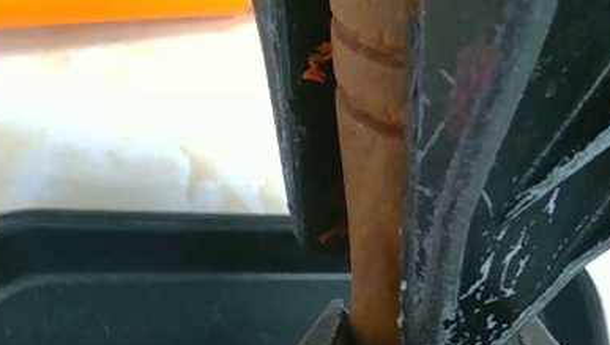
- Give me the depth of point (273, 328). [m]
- Roughly 0.253 m from the viewpoint.
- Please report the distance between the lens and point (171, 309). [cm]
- Roughly 25.0 cm.
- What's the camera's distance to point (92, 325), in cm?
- 24.3 cm from the camera.
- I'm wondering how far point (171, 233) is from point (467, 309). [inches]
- It comes to 6.6 in.
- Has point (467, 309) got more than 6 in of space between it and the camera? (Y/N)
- N
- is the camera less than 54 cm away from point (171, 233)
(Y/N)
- Y
